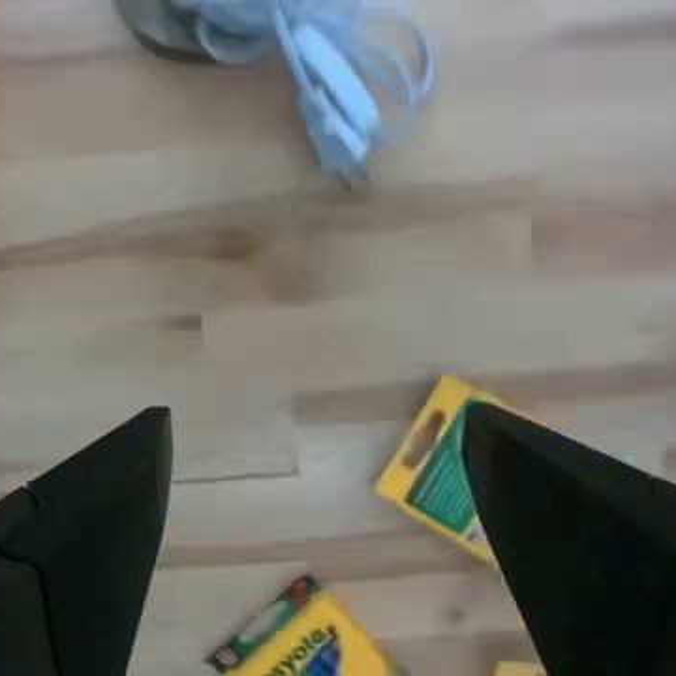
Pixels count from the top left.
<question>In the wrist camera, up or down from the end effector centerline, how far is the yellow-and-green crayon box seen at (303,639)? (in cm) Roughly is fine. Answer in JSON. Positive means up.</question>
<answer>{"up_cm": -19}</answer>
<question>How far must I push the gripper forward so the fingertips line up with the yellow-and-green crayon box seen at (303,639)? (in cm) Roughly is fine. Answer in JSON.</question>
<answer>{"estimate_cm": 14}</answer>
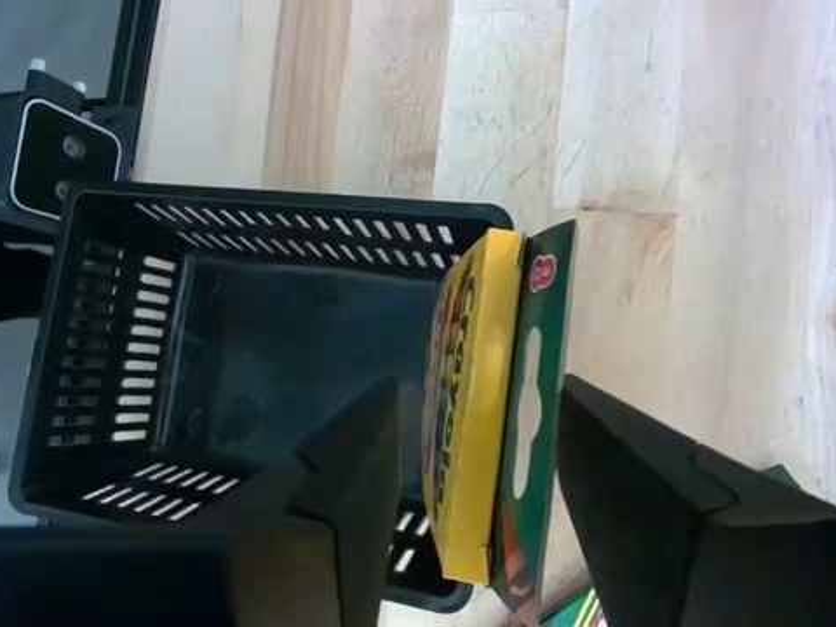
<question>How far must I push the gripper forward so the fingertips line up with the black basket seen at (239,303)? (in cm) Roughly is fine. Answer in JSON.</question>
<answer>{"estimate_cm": 13}</answer>
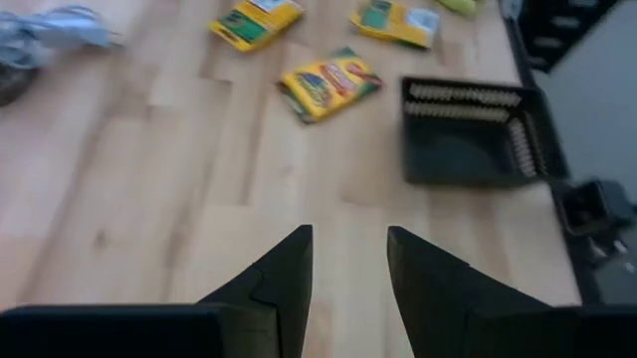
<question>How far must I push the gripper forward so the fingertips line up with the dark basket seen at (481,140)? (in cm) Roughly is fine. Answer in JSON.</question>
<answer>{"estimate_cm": 27}</answer>
